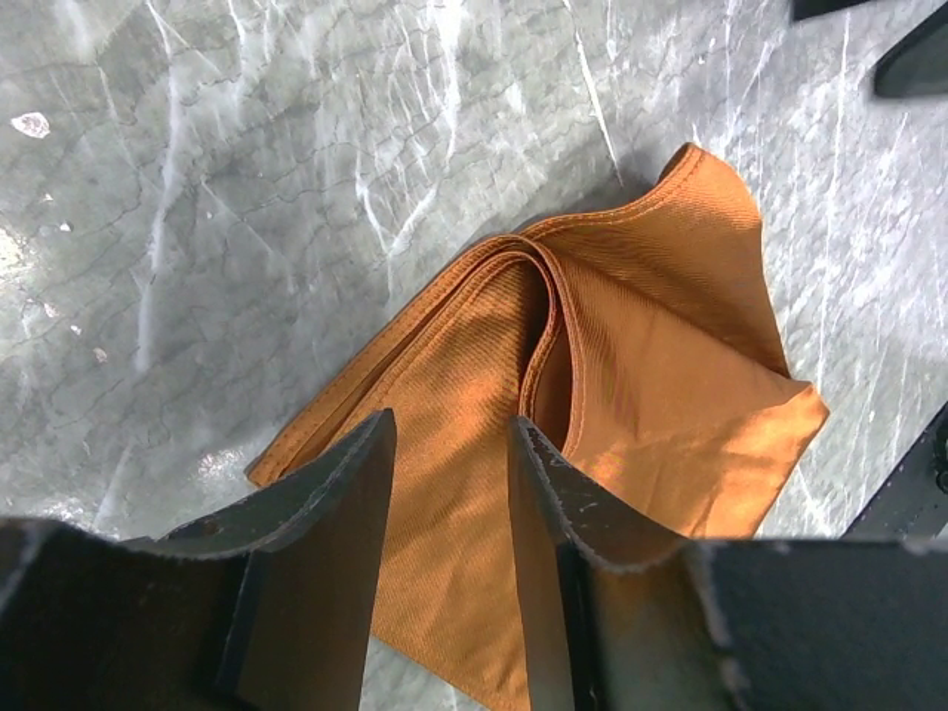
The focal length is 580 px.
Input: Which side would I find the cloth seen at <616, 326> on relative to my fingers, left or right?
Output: I'm going with right.
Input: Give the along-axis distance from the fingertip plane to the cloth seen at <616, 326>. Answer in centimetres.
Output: 7.7 centimetres from the fingertips.
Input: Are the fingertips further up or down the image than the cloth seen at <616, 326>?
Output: In the image, the fingertips appear further down.
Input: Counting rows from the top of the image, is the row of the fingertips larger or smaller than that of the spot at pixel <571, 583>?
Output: The row number is smaller for the fingertips.
